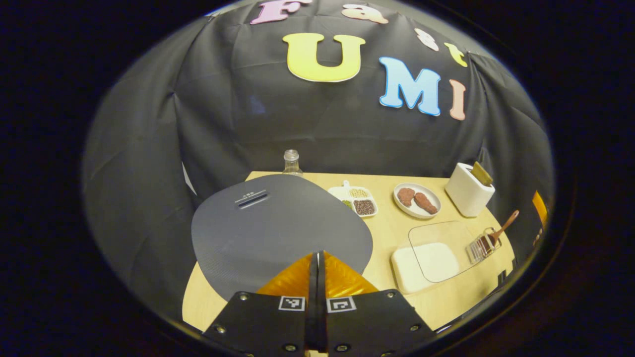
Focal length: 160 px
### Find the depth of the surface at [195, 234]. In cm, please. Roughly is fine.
17 centimetres.

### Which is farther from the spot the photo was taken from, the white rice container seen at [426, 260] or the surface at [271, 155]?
The surface at [271, 155].

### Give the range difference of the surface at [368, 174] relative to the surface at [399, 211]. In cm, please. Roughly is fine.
28 centimetres.

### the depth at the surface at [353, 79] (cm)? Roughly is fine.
57 centimetres.

